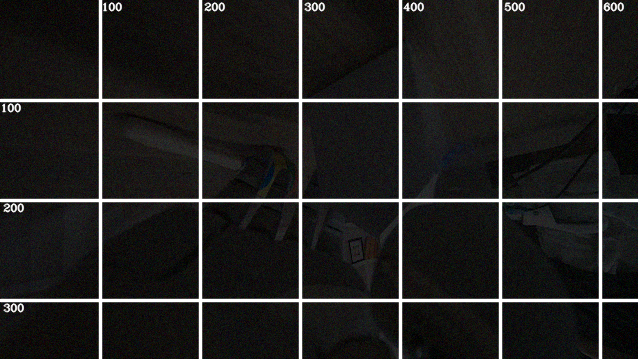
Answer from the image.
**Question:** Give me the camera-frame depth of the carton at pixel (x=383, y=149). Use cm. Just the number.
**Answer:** 12.2

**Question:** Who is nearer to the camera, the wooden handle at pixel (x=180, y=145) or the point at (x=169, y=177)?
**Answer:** wooden handle at pixel (x=180, y=145)

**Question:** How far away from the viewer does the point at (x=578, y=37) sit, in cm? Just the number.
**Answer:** 15.1

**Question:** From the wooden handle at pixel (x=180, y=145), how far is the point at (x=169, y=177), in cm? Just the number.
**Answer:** 18.9

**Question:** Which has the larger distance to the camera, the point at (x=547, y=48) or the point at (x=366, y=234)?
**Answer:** point at (x=366, y=234)

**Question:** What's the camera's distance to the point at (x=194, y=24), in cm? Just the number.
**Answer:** 9.9

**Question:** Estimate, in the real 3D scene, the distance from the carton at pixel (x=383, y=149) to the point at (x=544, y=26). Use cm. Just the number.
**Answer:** 12.3

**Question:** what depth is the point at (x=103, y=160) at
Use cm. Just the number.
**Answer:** 23.1

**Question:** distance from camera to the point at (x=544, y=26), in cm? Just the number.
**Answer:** 13.5

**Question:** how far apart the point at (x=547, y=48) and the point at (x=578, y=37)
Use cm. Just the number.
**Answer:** 1.6

